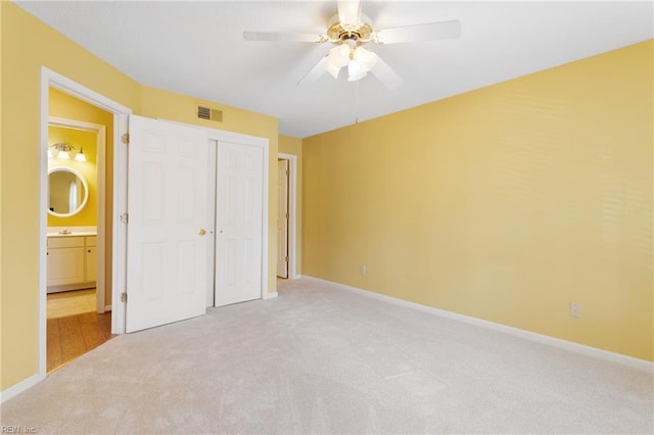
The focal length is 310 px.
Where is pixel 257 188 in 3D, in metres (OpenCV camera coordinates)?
(-0.95, -0.39, 4.19)

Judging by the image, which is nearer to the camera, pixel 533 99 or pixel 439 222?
pixel 533 99

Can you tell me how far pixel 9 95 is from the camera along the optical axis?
191 centimetres

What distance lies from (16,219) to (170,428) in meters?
1.63

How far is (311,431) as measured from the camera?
5.37 ft

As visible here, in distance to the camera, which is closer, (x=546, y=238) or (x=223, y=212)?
(x=546, y=238)

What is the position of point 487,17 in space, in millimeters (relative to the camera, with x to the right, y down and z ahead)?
(1075, -1334, 2064)

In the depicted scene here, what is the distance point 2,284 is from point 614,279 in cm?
433

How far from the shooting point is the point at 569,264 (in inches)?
106

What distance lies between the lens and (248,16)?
208cm

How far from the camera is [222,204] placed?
3900 mm

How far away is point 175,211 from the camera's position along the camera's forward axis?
327cm

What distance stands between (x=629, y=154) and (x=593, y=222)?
57cm

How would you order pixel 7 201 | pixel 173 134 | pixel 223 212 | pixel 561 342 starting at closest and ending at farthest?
1. pixel 7 201
2. pixel 561 342
3. pixel 173 134
4. pixel 223 212

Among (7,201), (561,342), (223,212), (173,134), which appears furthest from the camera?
(223,212)

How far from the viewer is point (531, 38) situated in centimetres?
230

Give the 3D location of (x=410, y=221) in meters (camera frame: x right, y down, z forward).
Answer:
(1.06, 0.05, 3.93)

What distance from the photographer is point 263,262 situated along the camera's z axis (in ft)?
14.0

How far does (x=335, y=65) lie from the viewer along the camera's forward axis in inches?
86.7

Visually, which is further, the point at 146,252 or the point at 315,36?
the point at 146,252

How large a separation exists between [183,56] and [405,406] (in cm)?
312

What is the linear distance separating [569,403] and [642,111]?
2.21 metres

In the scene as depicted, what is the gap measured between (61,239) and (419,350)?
5.01 m
